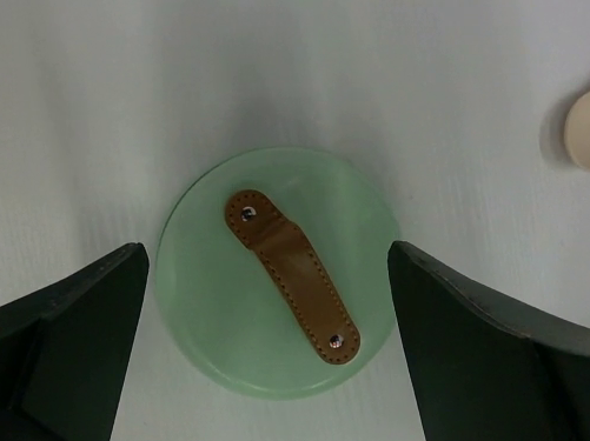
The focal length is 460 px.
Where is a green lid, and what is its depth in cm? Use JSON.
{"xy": [280, 272], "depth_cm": 17.7}
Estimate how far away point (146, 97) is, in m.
0.195
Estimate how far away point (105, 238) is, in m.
0.193
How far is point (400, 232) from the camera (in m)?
0.215
